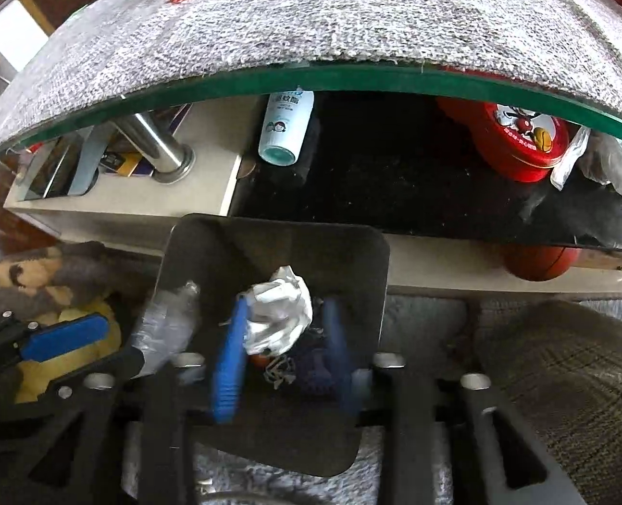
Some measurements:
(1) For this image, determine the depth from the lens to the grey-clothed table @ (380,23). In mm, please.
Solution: 83 mm.
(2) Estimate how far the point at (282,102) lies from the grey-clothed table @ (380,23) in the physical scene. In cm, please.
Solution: 19.0 cm.
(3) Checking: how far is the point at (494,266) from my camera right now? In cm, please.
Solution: 34.7 cm.
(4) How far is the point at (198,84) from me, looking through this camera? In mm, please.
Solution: 91 mm.
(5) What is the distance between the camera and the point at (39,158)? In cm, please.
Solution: 35.4 cm.
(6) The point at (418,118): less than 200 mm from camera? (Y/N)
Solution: N.
